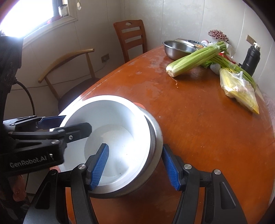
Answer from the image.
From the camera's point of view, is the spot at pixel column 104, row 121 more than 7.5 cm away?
yes

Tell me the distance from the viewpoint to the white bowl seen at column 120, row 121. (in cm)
I'd say 13.9 cm.

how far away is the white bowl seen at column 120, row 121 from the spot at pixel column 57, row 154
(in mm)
Roughly 90 mm.

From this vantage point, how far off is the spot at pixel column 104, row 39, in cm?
That's 85.6 cm.

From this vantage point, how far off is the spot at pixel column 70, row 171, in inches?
Close to 2.6 in.

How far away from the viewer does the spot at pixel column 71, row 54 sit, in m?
Approximately 0.606 m.

